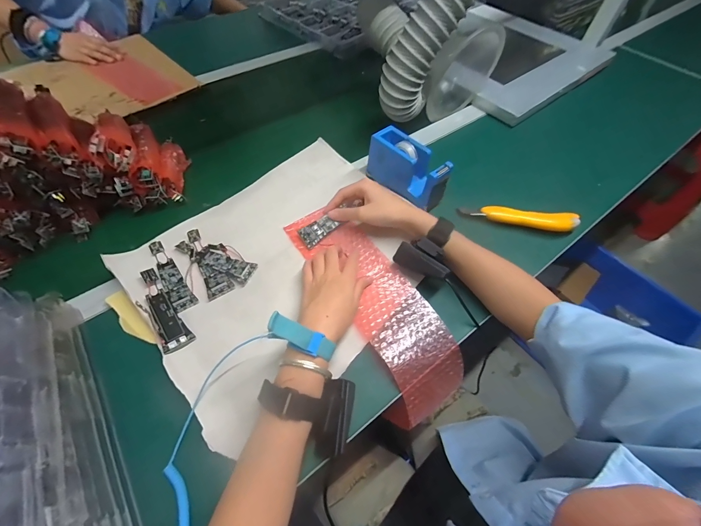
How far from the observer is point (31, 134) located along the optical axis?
0.351 metres

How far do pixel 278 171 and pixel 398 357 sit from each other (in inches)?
13.96

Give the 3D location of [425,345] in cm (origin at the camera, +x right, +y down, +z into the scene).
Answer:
(9.0, 9.8, 36.5)

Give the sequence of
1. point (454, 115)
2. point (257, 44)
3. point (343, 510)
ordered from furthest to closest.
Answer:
point (257, 44) → point (454, 115) → point (343, 510)

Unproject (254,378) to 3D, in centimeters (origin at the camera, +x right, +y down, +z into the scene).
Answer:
(-10.8, 12.9, 34.2)

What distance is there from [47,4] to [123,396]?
38.94 inches

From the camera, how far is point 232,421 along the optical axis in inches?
12.56

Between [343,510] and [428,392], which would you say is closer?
[428,392]

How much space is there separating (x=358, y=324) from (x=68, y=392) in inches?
11.74

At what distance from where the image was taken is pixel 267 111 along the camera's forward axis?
0.761 metres

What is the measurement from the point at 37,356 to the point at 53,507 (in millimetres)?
130

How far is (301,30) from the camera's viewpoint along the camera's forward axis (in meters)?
0.792

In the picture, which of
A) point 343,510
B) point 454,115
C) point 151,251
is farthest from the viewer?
point 454,115

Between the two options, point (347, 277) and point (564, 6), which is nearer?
point (347, 277)

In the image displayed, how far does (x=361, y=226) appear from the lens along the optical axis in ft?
1.498

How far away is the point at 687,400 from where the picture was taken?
20.7cm

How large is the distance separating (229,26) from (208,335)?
51.97 inches

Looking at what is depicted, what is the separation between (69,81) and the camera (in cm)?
68.4

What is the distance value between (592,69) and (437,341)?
80.4 centimetres

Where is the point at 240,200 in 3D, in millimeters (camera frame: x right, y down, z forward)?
(-173, -98, 482)

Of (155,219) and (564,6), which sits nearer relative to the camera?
(155,219)

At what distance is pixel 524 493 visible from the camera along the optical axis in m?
0.284

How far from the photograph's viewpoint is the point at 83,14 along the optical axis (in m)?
0.776
